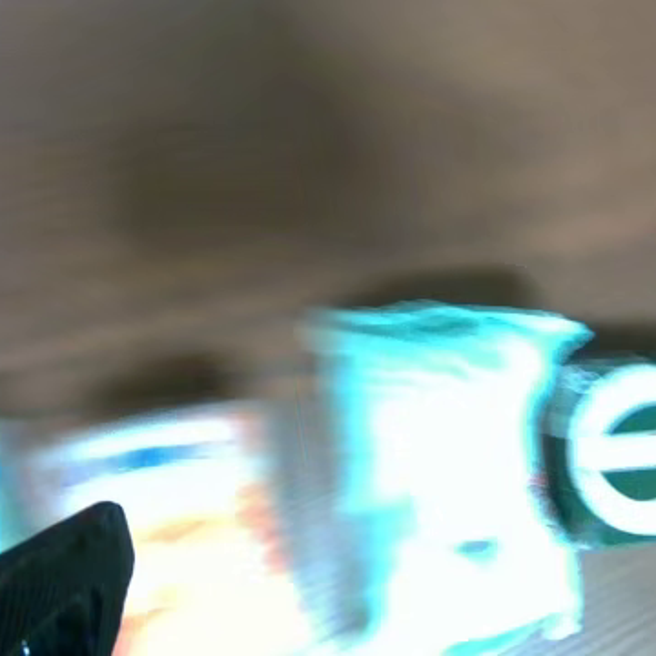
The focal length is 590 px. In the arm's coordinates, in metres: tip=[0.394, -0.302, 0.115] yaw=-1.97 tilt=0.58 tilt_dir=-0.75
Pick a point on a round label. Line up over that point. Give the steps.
Round label: pixel (635, 389)
Spot straight below the gripper: (337, 451)
Gap right in the image ≈ 0.101 m
Gap up in the image ≈ 0.023 m
Image right, in the arm's axes = (cos(yaw), sin(yaw)) = (cos(-1.97), sin(-1.97)) = (-0.389, -0.921)
Image up, in the arm's axes = (-sin(yaw), cos(yaw)) = (0.921, -0.389)
Move = gap right × image right + gap up × image up = 0.101 × (-0.389, -0.921) + 0.023 × (0.921, -0.389) = (-0.018, -0.102) m
New position = tip + move = (0.394, -0.302) + (-0.018, -0.102) = (0.376, -0.404) m
Length of the move = √((-0.018)² + (-0.102)²) = 0.104 m
Lined up already (within 0.02 m)? 0.104 ≥ 0.02, so no
